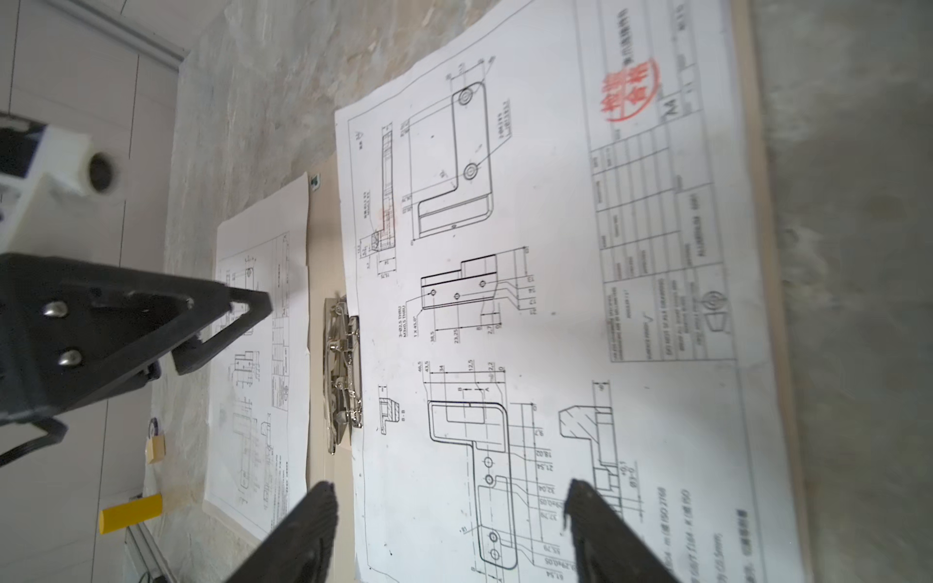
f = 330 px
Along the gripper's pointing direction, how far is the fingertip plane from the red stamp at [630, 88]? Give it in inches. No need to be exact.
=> Approx. 4 in.
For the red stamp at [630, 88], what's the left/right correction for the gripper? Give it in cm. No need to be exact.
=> 8 cm to the right.
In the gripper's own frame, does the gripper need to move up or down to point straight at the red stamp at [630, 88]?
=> Up.
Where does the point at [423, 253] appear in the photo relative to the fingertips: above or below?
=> Above.
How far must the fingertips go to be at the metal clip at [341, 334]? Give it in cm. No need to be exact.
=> 17 cm.
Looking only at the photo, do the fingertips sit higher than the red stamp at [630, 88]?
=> No.
